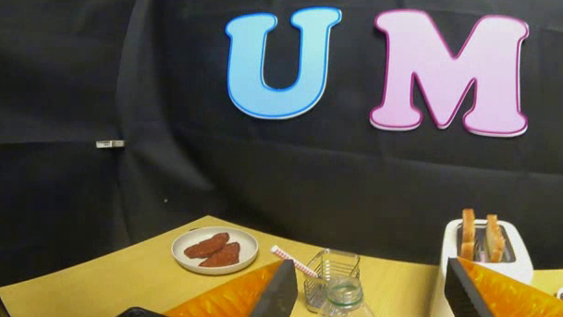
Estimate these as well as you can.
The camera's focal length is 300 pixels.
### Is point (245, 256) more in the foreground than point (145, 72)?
Yes

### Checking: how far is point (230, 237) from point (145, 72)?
About 71.9 cm.

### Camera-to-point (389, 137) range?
It's about 60.7 cm away.

